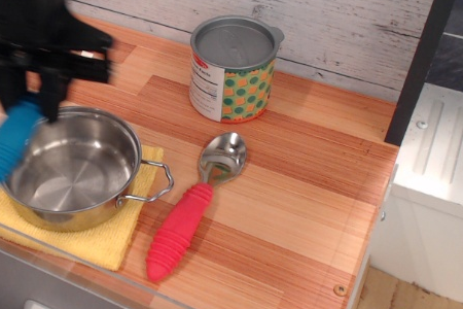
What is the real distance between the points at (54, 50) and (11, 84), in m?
0.039
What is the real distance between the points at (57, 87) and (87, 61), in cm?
2.4
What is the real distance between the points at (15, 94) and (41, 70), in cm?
4.0
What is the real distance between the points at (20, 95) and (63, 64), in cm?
5.5
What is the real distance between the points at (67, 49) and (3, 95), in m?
0.052
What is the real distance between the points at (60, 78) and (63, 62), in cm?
1.0
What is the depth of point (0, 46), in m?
0.366
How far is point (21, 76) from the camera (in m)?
0.398
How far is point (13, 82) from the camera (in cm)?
38.6
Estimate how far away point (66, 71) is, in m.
0.370
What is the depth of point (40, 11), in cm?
33.5
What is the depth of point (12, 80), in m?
0.383
